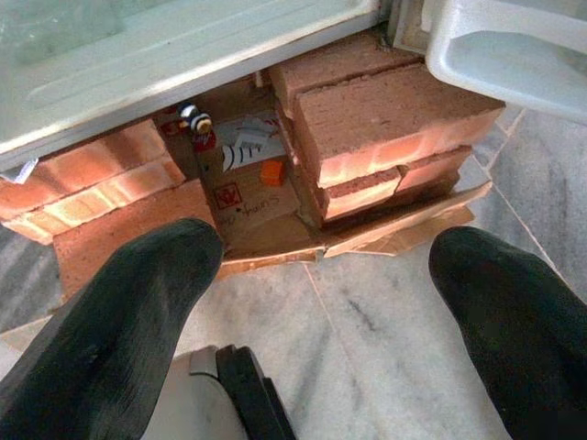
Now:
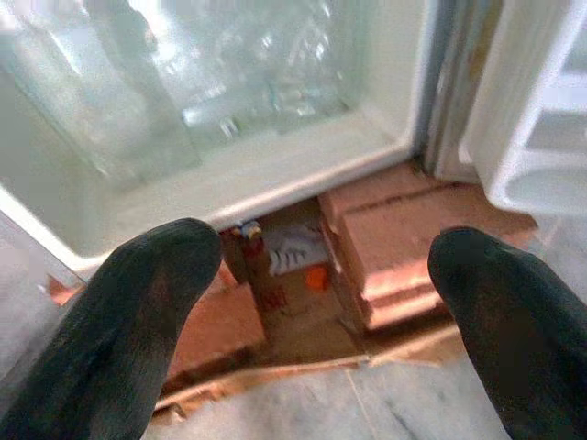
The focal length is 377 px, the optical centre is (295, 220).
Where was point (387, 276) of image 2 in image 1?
[344, 161]
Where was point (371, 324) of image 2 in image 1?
[328, 215]
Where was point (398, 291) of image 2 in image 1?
[355, 178]
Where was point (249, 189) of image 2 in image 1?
[184, 60]
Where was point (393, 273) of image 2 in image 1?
[350, 158]
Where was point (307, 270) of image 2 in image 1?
[263, 165]
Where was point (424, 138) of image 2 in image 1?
[389, 1]
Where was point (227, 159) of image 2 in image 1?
[157, 25]
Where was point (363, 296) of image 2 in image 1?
[319, 184]
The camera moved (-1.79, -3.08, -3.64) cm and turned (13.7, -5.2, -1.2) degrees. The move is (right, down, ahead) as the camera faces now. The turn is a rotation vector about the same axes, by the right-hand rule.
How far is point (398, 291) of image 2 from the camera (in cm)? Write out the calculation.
In image 1: (355, 178)
Lens distortion: small
Corrected for the turn = (355, 178) rotated by (-13.7, 5.2, 1.2) degrees = (391, 270)
Parallax in y = 270 - 291 = -21 px
Pixels from centre = 270 - 220 = 50 px
Depth = (focal length × move down - pixels from centre × move ahead) / parallax = (377 × (-3.08) - 50 × (-3.64)) / (-21) = (-1161.16 - (-182)) / (-21) = -979.16 / (-21) = 46.6 cm
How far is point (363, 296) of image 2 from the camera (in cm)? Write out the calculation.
In image 1: (319, 184)
Lens distortion: small
Corrected for the turn = (319, 184) rotated by (-13.7, 5.2, 1.2) degrees = (354, 276)
Parallax in y = 276 - 296 = -20 px
Pixels from centre = 276 - 220 = 56 px
Depth = (focal length × move down - pixels from centre × move ahead) / parallax = (377 × (-3.08) - 56 × (-3.64)) / (-20) = (-1161.16 - (-203.84)) / (-20) = -957.32 / (-20) = 47.9 cm
